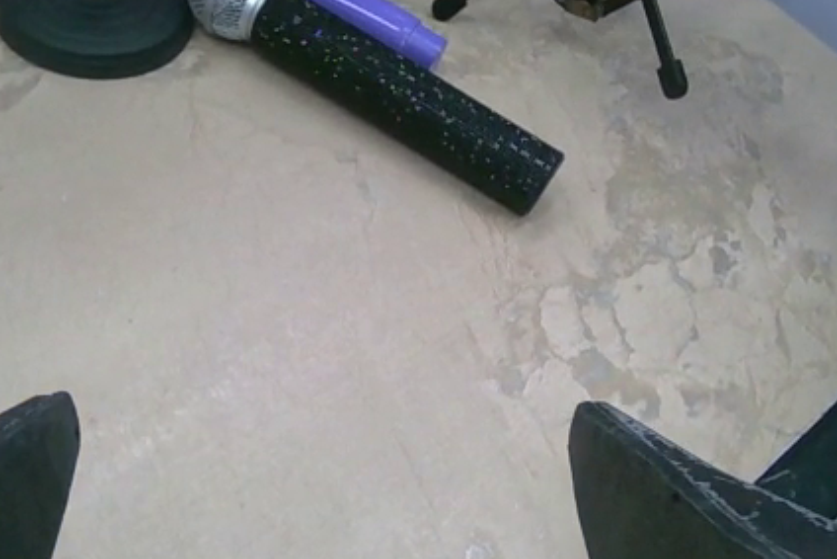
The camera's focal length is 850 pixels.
Operator: If someone at the camera is told to take the rightmost of the two, which do they pick, the round-based mic support at (93, 22) or the black silver-headed mic at (245, 8)?
Robot: The black silver-headed mic.
Operator: Would the claim 'the black silver-headed mic at (245, 8) sits to the left of the round-based mic support at (93, 22) from the camera's view' be a mistake?
Robot: Yes.
